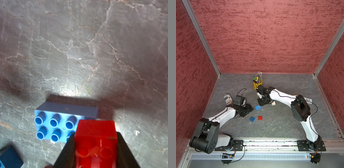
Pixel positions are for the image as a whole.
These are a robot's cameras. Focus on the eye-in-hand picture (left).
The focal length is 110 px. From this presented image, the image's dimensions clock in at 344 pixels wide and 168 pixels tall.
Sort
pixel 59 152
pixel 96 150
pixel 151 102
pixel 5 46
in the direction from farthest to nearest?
pixel 59 152
pixel 5 46
pixel 151 102
pixel 96 150

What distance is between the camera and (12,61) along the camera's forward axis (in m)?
0.133

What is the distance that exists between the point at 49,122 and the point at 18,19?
103mm

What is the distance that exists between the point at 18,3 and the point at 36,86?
0.082 m

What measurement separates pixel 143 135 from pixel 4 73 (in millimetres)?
173

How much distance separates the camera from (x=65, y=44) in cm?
11.1

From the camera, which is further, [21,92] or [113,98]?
[21,92]

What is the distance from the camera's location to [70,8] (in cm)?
10.0

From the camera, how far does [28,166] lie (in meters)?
0.175

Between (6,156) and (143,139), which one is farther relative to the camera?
(6,156)

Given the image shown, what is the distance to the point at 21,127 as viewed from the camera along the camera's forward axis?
15.7 centimetres

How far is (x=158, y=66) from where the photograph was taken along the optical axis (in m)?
0.094

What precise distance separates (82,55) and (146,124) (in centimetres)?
9.3

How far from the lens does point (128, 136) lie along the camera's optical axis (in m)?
0.120

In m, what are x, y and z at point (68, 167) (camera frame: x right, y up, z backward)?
(-0.009, -0.046, -0.069)

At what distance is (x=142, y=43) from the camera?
9.2 cm

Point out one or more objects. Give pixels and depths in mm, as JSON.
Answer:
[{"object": "long blue brick", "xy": [55, 127], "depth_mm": 111}, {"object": "square red brick", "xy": [96, 144], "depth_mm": 81}, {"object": "grey marbled table", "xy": [107, 41], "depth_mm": 99}]

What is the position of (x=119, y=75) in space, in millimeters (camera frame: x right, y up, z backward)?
(35, 8, -105)
